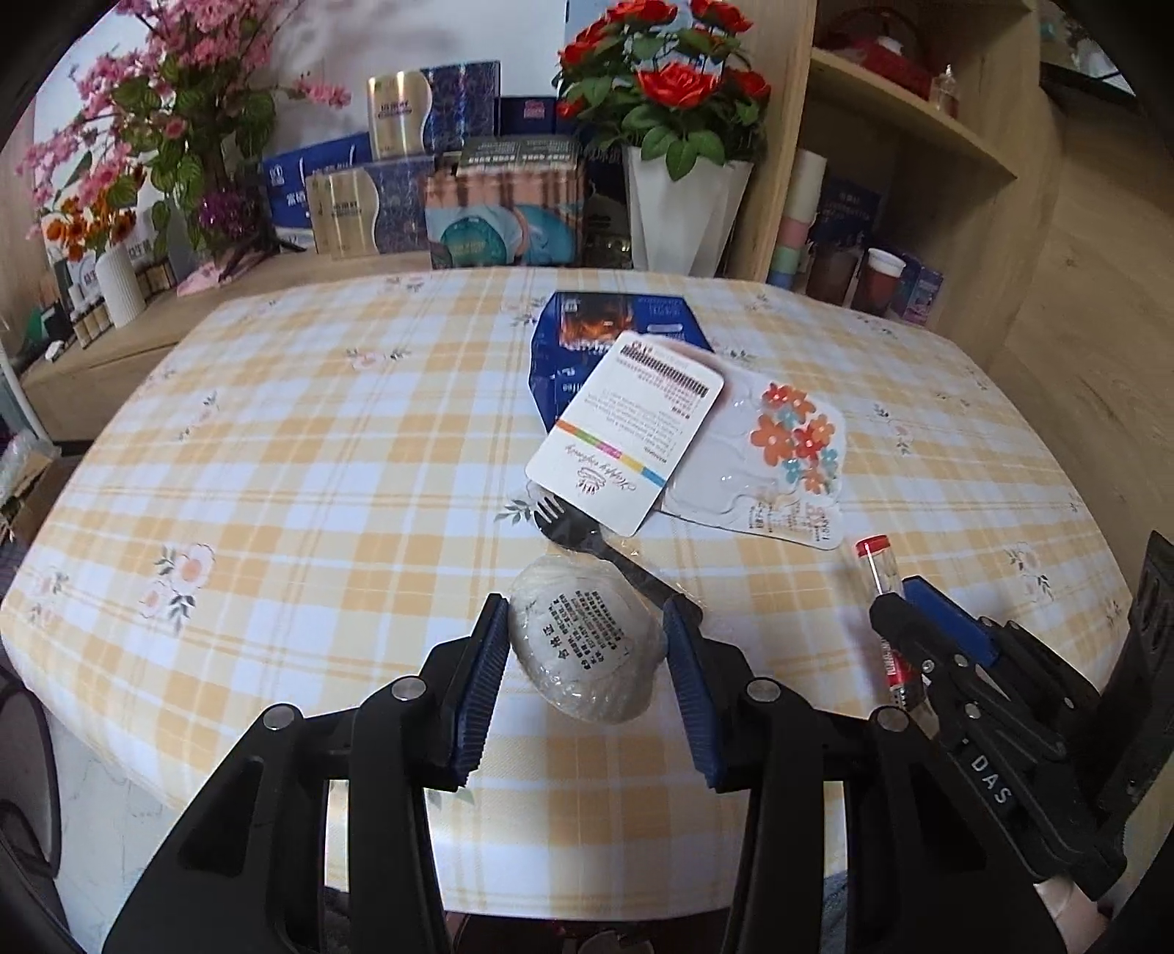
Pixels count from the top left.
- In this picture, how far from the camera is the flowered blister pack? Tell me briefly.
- 10.4 in or so.
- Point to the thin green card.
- I can't tell, because I don't see any thin green card.
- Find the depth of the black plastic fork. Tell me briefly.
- 9.2 in or so.
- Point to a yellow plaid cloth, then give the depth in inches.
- <293, 439>, 11.0 in
